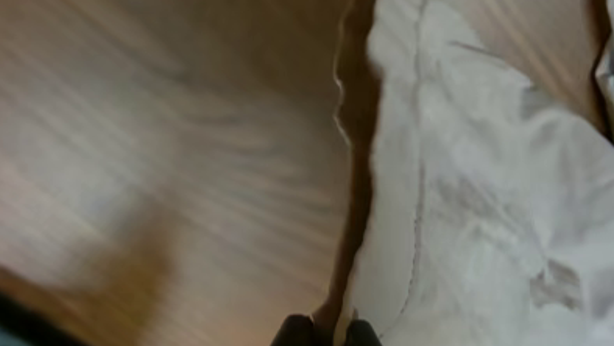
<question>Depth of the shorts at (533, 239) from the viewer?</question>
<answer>~32.1 cm</answer>
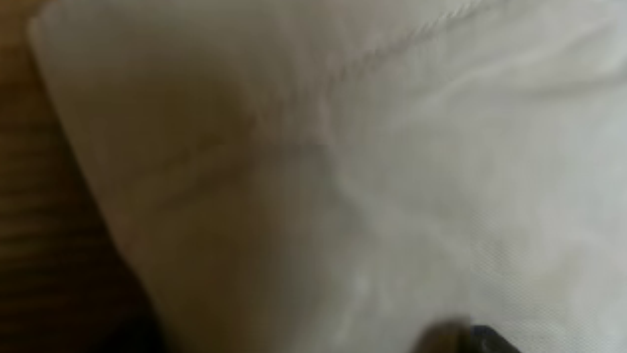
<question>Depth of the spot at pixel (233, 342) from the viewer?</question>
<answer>~9.1 cm</answer>
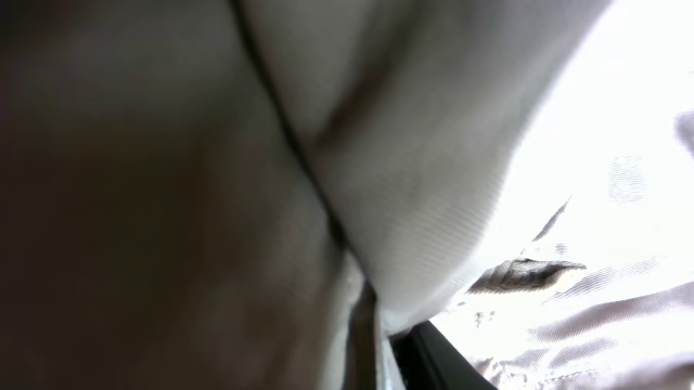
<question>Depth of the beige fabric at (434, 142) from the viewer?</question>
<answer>~10.8 cm</answer>
